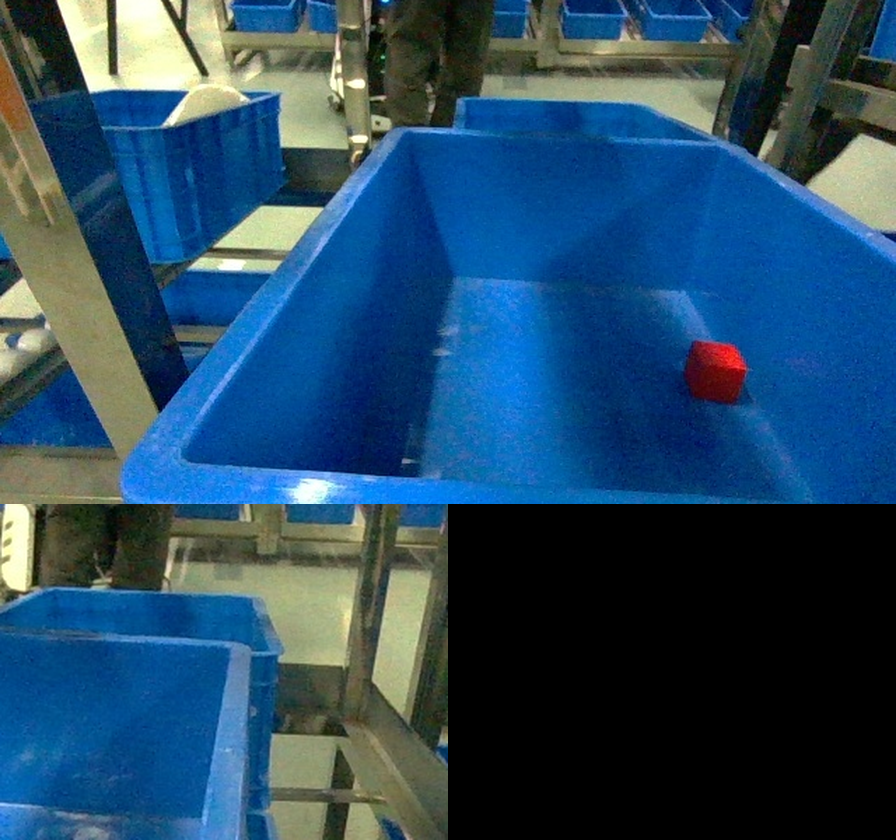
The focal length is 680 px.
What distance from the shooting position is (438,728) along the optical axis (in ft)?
3.388

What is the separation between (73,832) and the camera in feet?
1.961

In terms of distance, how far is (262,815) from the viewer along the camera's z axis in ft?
2.197

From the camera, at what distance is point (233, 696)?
0.458 meters

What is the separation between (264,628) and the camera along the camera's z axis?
79.2 centimetres

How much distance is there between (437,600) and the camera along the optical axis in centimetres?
96.0

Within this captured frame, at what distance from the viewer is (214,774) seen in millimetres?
337

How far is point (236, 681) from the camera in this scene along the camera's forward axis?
49.5cm
